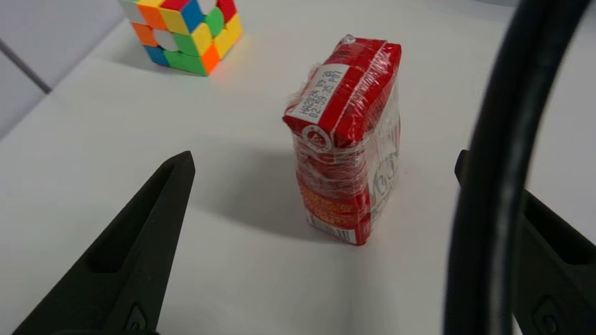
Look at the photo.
- depth margin the point at (229,200) over the milk seen at (349,142): 9.1 centimeters
- the point at (140,123) observed depth: 25.4 centimeters
- the point at (141,15) depth estimate: 24.4 centimeters
- the point at (424,311) or the point at (582,44) in front: the point at (424,311)
- camera depth of the point at (530,316): 8.1 centimeters
